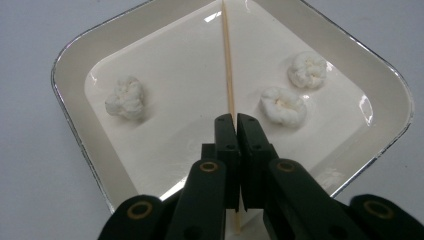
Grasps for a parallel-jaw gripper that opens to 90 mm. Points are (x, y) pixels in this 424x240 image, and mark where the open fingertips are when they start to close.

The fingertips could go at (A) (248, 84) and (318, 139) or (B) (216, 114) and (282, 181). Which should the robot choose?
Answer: A

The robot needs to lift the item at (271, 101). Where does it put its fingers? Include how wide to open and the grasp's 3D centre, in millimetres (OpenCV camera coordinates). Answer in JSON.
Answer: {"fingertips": [[242, 92], [321, 132]], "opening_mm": 47, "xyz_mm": [37, -5, 118]}

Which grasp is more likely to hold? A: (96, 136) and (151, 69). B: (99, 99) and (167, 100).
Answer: B

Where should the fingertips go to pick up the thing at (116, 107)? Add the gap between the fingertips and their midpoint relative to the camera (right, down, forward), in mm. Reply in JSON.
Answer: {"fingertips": [[122, 65], [144, 145]], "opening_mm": 57, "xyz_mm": [-45, -10, 124]}

